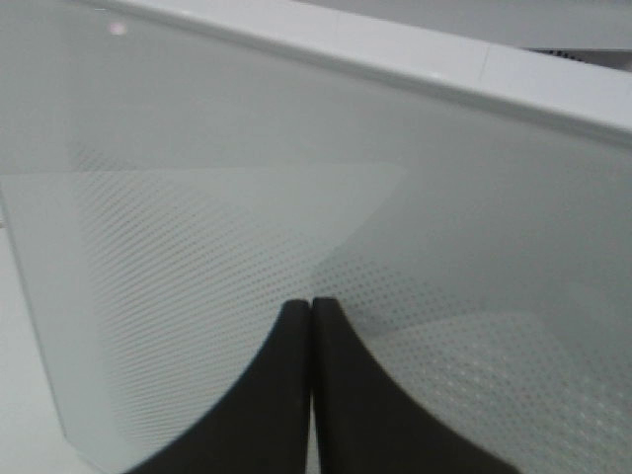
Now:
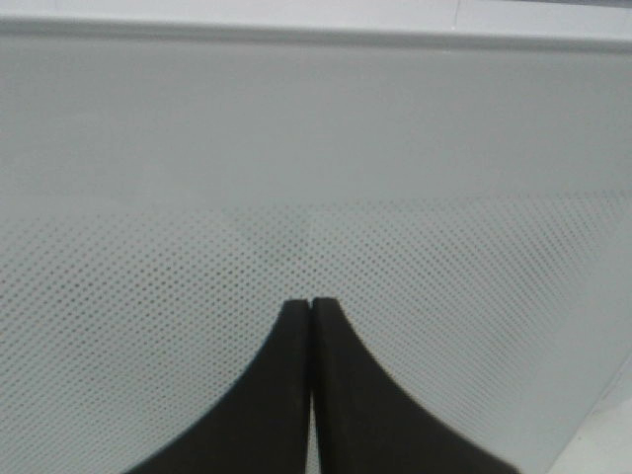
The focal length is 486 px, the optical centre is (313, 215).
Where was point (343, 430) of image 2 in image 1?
on the gripper
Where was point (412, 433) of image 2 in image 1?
on the gripper
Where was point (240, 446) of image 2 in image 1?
on the gripper
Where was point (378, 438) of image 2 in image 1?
on the gripper
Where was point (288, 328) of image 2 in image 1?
on the gripper
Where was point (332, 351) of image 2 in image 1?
on the gripper
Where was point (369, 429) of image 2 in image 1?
on the gripper
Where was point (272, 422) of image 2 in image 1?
on the gripper
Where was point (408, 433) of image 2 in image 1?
on the gripper
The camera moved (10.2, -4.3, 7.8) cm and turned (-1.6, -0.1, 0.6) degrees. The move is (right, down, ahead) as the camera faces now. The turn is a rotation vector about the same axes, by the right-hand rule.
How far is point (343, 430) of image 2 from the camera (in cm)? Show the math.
Same point in image 1: it moves with the camera, so can't triangulate
Depth ~ 6.7 cm
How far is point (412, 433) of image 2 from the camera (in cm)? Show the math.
Same point in image 1: it moves with the camera, so can't triangulate
Depth ~ 6.6 cm
